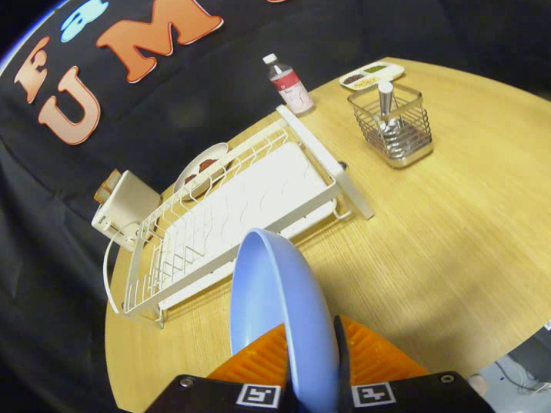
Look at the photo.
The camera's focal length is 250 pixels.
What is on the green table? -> The table is light wood-coloured, not green, and it holds a dish rack, a bottle, a wire basket and some dishes.
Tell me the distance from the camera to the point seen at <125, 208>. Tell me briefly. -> Roughly 543 millimeters.
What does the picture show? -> A gripper with orange fingers holds a blue dish over a light wooden table with a white dish rack, a bottle, a metal basket and other tableware, in front of a black curtain with large letters.
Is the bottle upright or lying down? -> Upright
